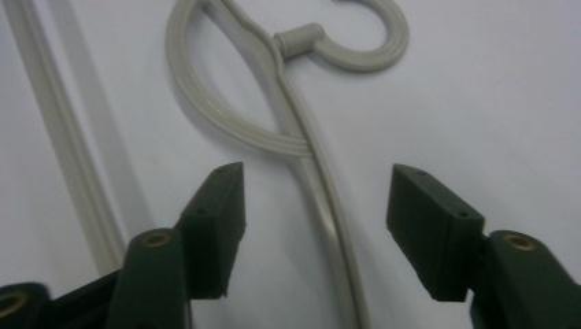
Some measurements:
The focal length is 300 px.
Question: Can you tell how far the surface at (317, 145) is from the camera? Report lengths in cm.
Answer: 13.9

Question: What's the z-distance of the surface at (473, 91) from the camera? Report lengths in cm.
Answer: 16.3

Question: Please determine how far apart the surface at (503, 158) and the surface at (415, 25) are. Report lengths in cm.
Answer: 9.2

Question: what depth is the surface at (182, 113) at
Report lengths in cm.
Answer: 14.9

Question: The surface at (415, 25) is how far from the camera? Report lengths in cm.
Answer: 17.9

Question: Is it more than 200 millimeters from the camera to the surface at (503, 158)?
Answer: no

